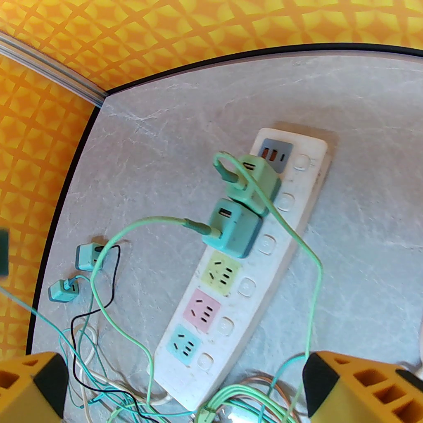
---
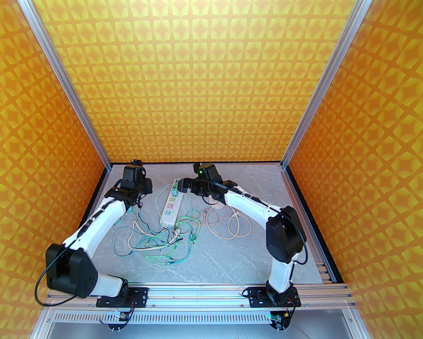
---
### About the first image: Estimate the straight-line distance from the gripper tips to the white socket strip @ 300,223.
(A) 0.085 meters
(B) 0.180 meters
(B)

